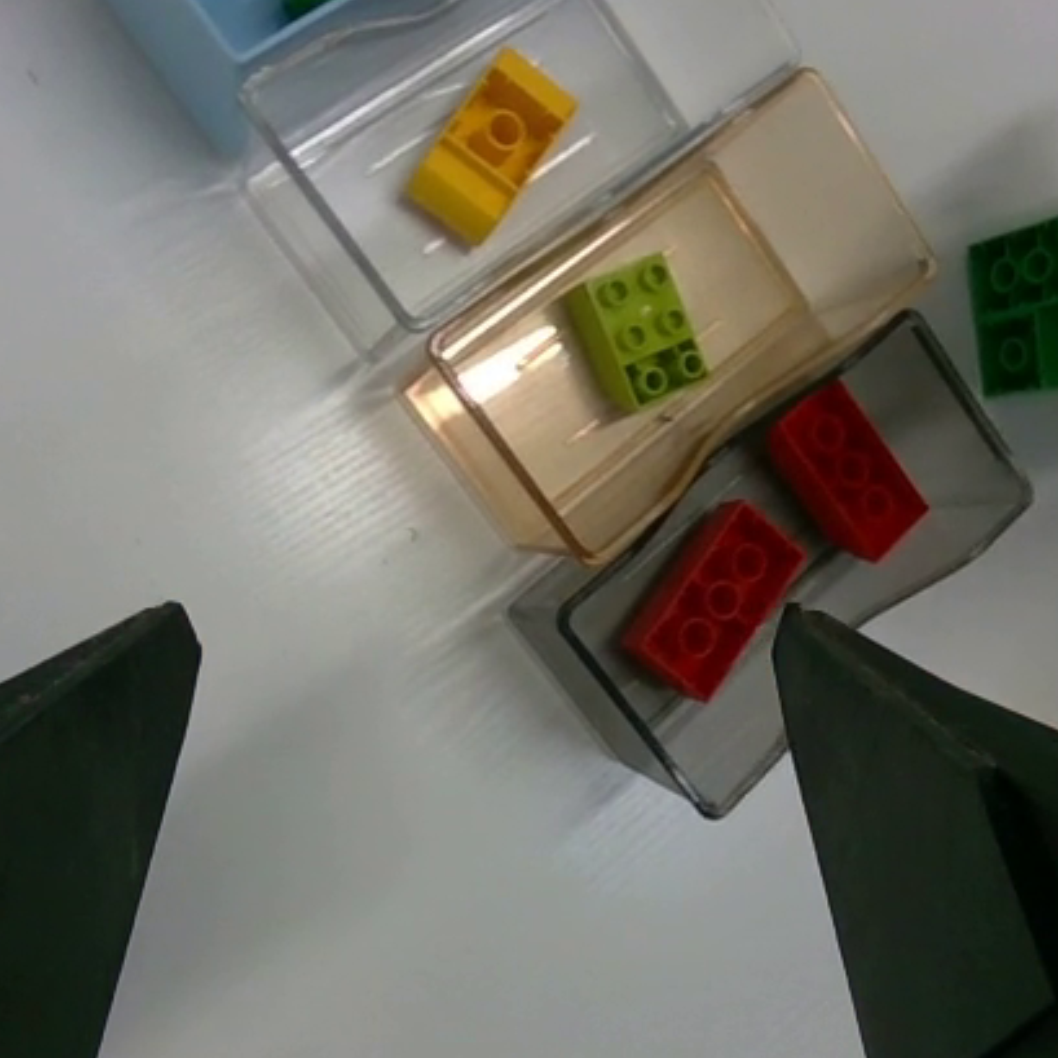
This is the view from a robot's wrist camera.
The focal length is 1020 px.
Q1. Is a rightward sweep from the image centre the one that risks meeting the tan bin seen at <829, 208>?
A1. yes

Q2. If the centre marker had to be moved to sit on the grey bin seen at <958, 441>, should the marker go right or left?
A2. right

